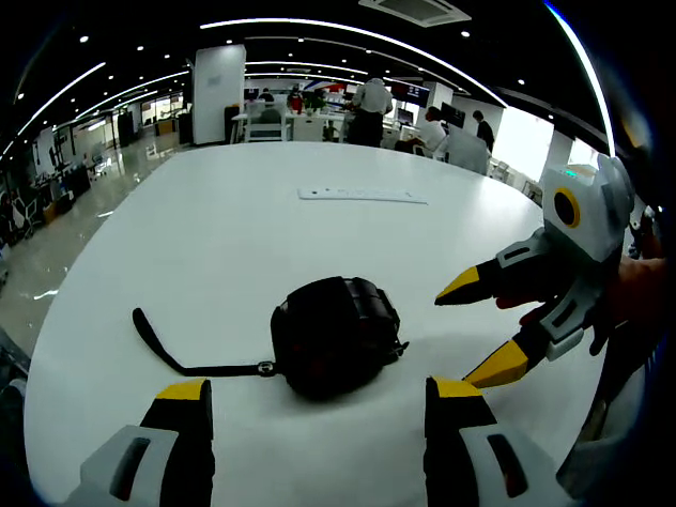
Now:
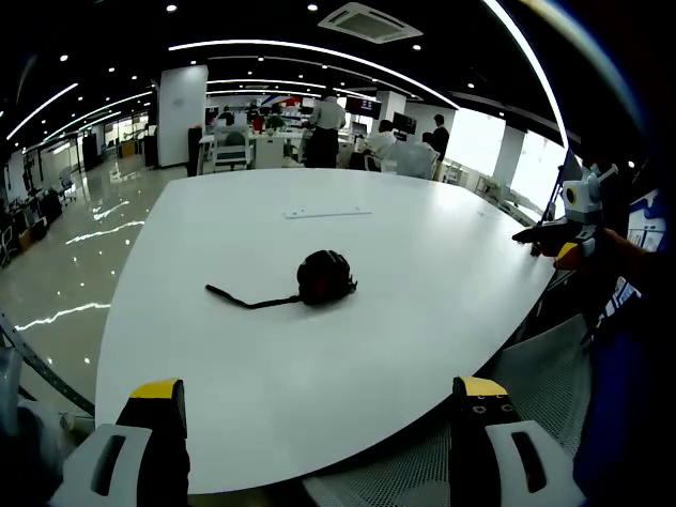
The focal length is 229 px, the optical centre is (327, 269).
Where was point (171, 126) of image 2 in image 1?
[207, 104]
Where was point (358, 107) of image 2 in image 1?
[405, 93]
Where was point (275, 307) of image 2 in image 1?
[229, 380]
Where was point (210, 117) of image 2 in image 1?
[249, 98]
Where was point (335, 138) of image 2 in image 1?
[379, 123]
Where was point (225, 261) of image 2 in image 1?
[179, 266]
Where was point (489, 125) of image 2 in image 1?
[537, 127]
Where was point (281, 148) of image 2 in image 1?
[321, 129]
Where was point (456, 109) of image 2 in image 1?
[504, 107]
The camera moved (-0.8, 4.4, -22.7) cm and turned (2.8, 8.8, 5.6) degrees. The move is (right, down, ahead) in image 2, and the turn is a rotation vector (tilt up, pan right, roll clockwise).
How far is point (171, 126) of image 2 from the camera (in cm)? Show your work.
Match in image 1: (207, 104)
Lens distortion: too large to triangulate
Depth by eye ~ 336.3 cm
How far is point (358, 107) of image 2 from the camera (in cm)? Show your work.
Match in image 1: (405, 93)
Lens distortion: too large to triangulate
Depth by eye ~ 334.3 cm
